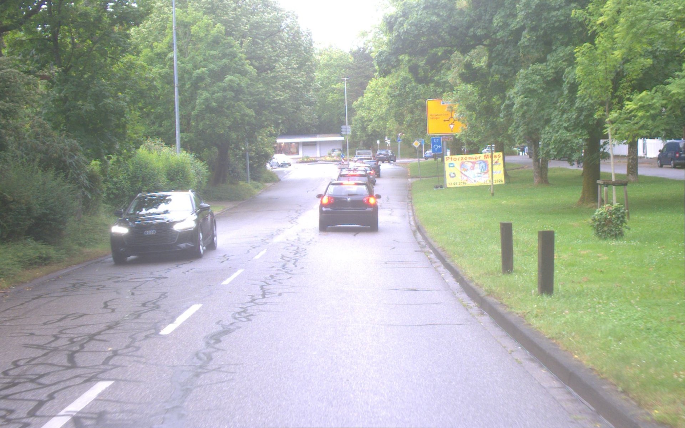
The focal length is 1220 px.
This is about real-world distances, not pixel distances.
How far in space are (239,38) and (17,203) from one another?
3268 cm

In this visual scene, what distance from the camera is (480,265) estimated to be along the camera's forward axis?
1892 centimetres

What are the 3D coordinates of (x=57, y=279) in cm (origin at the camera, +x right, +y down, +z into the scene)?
(-502, 123, 2168)

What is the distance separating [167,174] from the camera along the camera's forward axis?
4158 centimetres

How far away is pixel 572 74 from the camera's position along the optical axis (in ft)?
123

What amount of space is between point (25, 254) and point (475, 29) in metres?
22.6

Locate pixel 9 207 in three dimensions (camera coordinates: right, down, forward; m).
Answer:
(-6.51, -0.04, 24.04)

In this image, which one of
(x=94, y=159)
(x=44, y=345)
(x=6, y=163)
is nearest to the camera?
(x=44, y=345)

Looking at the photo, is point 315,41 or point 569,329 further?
point 315,41

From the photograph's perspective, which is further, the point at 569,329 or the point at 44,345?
the point at 44,345

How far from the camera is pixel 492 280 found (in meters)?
16.2

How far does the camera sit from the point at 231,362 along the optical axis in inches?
413

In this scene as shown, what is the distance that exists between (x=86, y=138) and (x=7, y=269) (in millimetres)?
7559

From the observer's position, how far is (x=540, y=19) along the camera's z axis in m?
37.6

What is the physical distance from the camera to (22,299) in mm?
18103

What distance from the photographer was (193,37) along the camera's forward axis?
57866 mm

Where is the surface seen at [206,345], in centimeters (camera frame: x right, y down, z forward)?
(-126, 126, 1146)

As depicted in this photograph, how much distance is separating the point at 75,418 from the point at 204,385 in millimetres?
1536

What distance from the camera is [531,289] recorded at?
14646 millimetres

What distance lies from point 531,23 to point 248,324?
28.5 metres

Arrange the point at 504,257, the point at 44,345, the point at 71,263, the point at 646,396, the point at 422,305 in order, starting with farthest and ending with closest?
the point at 71,263, the point at 504,257, the point at 422,305, the point at 44,345, the point at 646,396

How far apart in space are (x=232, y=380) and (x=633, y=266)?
31.5 feet
